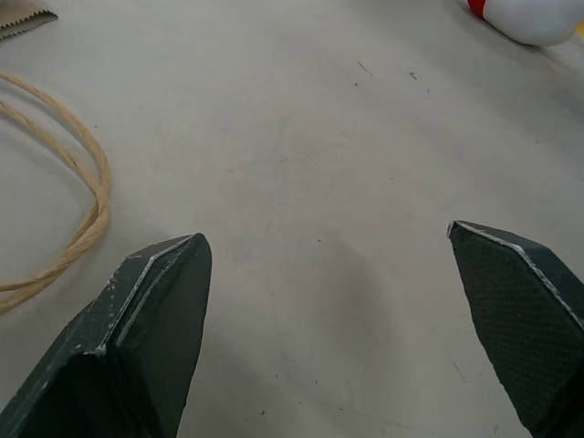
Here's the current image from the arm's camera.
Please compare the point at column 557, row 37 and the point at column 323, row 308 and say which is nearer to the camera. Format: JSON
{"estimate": "point at column 323, row 308"}

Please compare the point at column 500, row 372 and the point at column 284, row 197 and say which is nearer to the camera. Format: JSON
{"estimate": "point at column 500, row 372"}

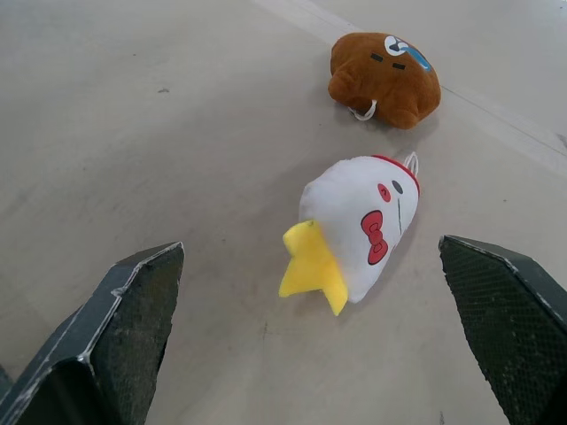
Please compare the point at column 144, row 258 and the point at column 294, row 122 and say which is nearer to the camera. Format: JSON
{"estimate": "point at column 144, row 258"}

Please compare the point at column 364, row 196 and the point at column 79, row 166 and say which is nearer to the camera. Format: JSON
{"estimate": "point at column 364, row 196"}

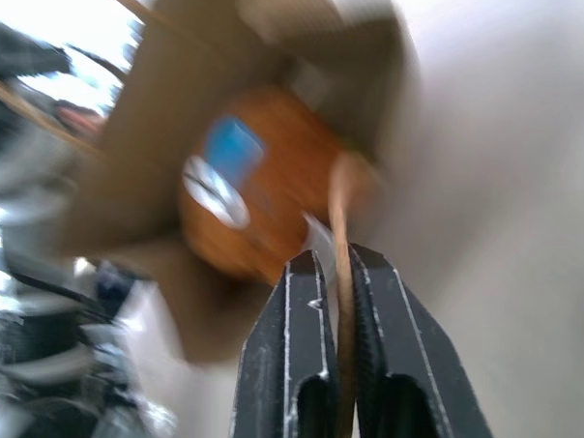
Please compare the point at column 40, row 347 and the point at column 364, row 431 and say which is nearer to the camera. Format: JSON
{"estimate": "point at column 364, row 431"}

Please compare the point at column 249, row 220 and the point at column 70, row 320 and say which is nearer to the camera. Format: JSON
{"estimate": "point at column 249, row 220"}

